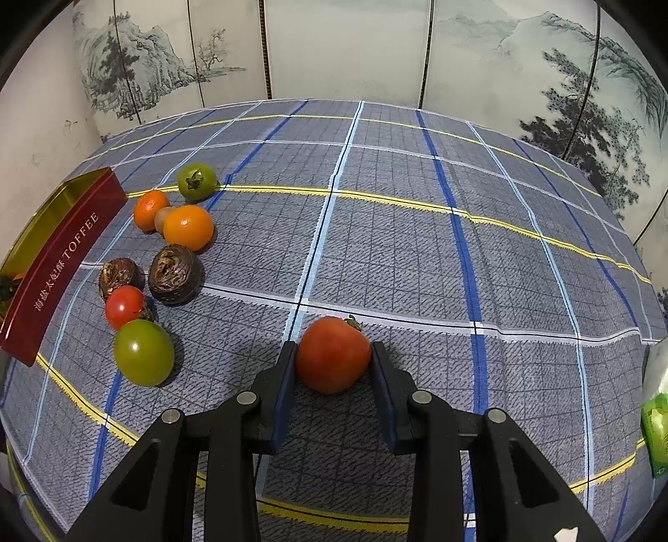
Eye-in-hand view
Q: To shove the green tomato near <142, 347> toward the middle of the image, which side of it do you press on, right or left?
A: Left.
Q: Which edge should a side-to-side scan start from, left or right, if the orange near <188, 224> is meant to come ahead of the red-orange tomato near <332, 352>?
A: Left.
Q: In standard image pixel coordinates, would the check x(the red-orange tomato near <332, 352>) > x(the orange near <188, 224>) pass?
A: Yes.
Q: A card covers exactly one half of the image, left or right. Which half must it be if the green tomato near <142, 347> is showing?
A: Right.
